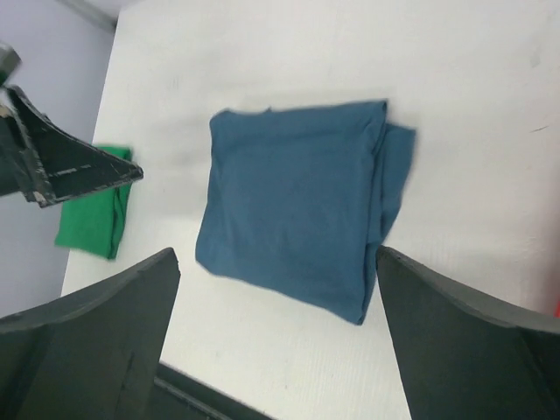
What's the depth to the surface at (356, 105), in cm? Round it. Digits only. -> 38
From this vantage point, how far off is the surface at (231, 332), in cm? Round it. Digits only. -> 46
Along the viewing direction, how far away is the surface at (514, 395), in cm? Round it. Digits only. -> 6
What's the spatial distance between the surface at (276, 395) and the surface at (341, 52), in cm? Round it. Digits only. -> 45
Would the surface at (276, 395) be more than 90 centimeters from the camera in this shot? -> No.
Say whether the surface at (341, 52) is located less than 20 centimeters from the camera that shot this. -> No.
